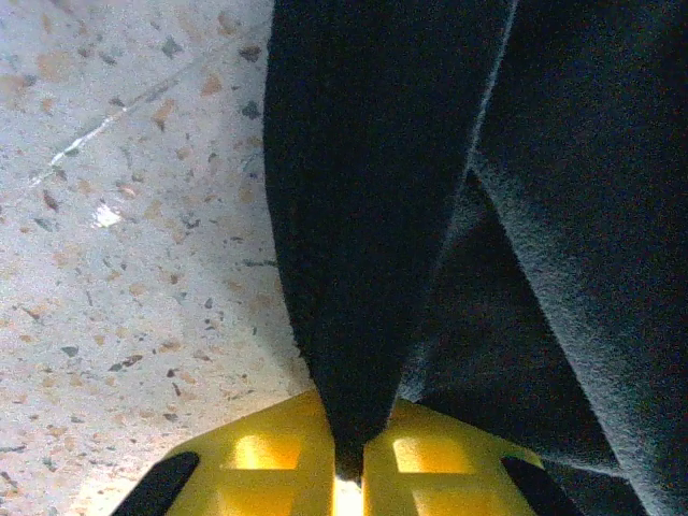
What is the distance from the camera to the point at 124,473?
0.306 feet

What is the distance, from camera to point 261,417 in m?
0.07

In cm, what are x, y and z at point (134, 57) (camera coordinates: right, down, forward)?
(-3.1, -2.9, 6.1)

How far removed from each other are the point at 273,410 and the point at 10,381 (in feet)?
0.17

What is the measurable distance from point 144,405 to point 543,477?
7.5 cm

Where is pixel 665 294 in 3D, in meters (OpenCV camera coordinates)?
(0.060, 0.007, 0.077)

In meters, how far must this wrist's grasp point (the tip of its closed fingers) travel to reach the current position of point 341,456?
0.02

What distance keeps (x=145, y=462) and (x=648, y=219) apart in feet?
0.37

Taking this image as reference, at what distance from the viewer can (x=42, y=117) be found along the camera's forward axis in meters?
0.06

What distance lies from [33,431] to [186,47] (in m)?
0.08

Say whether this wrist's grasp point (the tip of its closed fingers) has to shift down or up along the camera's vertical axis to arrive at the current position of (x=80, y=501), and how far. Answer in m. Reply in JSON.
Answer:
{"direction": "down", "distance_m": 0.022}

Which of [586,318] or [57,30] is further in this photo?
[586,318]

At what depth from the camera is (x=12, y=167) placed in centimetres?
6.5

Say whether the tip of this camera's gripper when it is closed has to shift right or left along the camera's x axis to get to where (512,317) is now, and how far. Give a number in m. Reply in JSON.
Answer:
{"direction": "right", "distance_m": 0.032}

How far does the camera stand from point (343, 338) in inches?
2.73

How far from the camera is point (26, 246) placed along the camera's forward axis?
0.07 meters

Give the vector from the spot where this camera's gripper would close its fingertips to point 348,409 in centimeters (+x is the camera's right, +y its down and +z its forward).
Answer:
(0.0, -0.8, -2.0)

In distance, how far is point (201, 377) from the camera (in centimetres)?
8.5

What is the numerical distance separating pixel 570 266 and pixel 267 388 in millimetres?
64

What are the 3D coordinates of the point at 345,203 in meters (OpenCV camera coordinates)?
(0.000, -0.008, 0.064)

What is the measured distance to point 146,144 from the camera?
6.6 centimetres

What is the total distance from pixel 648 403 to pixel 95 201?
0.362 feet

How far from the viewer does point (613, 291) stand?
0.08 metres
